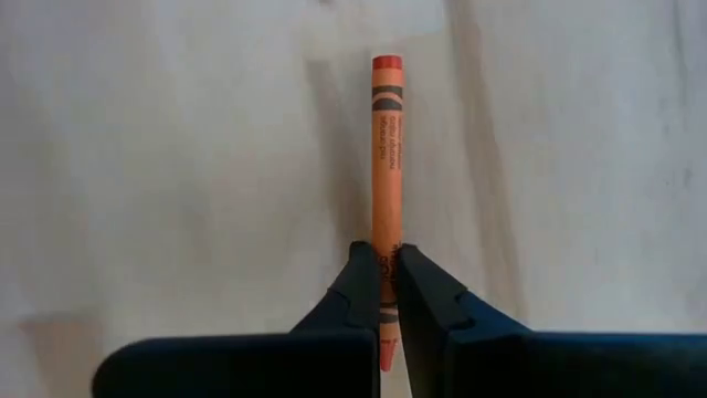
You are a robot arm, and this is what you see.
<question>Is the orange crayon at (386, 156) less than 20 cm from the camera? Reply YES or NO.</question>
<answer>YES</answer>
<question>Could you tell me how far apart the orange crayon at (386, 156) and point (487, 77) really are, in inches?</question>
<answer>1.5 in</answer>
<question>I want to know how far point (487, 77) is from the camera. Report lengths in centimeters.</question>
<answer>10.4 cm</answer>
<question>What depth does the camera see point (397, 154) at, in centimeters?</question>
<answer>9.9 cm</answer>
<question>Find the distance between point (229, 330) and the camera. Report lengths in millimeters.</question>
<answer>127 mm</answer>
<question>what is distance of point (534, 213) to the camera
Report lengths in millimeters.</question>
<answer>110 mm</answer>
